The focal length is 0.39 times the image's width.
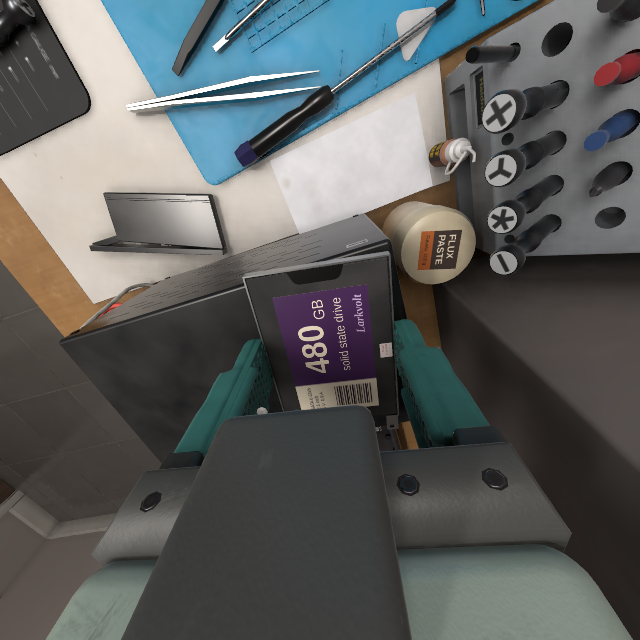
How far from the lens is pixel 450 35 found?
200 mm

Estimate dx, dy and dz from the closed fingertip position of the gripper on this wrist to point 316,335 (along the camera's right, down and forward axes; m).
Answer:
(-0.008, -0.009, -0.009)

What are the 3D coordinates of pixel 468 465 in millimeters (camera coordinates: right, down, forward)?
(33, 32, 61)

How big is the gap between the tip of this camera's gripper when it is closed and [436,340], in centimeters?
20.9

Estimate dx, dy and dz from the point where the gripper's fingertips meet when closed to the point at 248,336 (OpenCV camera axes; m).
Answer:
(-0.050, -0.007, 0.012)

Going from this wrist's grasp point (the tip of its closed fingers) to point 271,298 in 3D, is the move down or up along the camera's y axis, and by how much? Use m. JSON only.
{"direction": "up", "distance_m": 0.028}

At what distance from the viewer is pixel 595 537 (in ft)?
0.405

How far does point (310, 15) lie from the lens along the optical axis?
19.8 cm

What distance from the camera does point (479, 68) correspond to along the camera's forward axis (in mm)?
172

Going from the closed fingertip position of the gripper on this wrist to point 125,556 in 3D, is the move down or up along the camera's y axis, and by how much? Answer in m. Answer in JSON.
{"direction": "down", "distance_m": 0.032}

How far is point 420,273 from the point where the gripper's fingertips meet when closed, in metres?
0.096

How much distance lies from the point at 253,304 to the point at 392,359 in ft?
0.266

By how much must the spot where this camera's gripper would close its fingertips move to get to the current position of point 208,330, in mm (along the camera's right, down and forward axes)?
(-74, -11, 11)

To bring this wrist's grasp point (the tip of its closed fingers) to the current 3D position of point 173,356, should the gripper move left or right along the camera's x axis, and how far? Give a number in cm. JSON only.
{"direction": "left", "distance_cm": 10.1}

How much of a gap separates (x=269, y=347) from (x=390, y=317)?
67 mm

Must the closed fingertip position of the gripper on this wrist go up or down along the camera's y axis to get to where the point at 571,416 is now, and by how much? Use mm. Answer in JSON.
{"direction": "down", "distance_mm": 24}

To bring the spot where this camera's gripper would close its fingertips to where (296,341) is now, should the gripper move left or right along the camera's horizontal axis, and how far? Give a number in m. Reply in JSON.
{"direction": "left", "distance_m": 0.019}

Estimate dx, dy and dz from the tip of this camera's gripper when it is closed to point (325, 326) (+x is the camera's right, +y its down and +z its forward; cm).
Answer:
(-0.3, -1.4, -1.1)

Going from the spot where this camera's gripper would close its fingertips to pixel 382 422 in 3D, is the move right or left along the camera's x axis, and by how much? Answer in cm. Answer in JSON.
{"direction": "right", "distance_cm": 3.9}

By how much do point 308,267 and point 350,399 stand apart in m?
0.085
